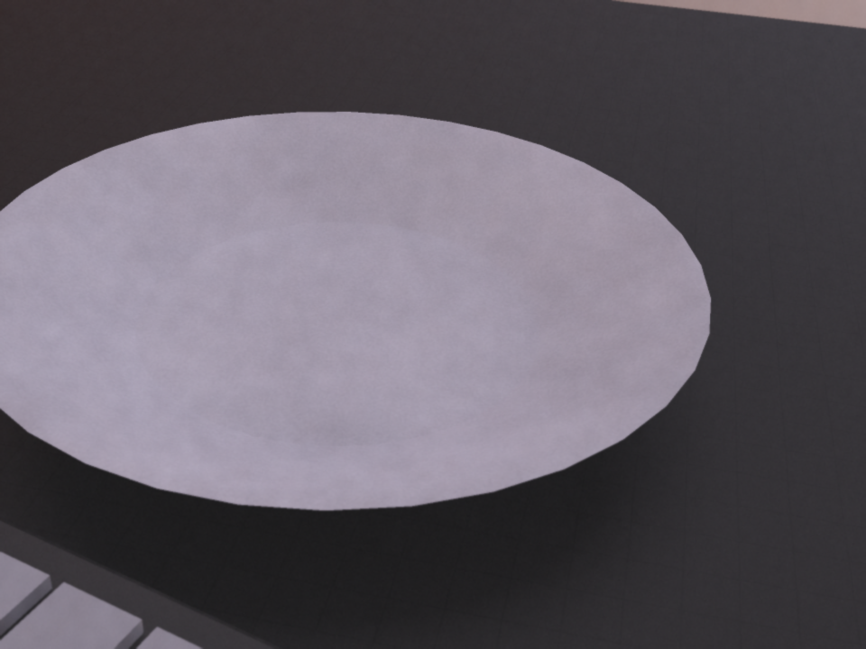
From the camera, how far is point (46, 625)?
17.6cm

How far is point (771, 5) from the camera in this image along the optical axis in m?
2.793

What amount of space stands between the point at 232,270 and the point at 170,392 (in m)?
0.053

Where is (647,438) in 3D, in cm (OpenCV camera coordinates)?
(4.7, 2.5, 24.9)

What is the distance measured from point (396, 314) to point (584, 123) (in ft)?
0.481

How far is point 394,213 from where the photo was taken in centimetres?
31.8

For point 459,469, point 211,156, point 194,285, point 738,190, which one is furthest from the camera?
point 738,190

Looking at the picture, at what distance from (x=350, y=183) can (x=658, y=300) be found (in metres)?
0.103

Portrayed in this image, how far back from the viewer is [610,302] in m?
0.273

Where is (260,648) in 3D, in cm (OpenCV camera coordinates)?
(-2.7, 5.1, 17.8)

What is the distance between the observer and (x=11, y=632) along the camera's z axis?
0.573ft

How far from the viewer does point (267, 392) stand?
0.819 feet

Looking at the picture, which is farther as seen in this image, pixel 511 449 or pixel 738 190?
pixel 738 190

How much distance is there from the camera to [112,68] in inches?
16.34

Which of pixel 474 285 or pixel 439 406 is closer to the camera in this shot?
pixel 439 406

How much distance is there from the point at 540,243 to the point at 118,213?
0.112m

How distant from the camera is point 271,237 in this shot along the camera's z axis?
308 millimetres

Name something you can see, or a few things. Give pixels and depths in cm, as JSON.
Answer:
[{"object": "plate", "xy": [340, 310], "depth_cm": 27.9}]
